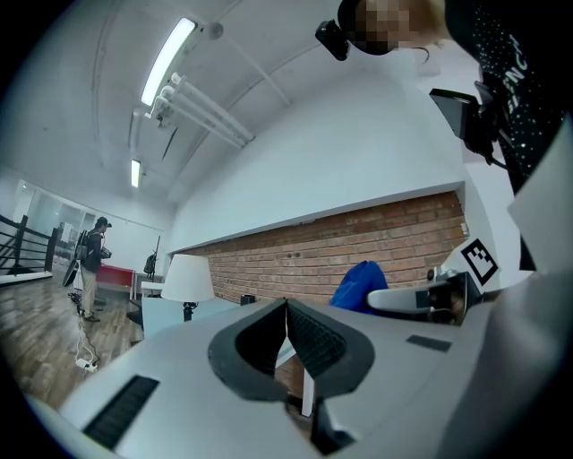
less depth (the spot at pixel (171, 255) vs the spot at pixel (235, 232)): The spot at pixel (235, 232).
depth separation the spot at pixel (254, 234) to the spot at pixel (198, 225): 0.69m.
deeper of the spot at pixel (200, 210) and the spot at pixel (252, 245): The spot at pixel (200, 210).
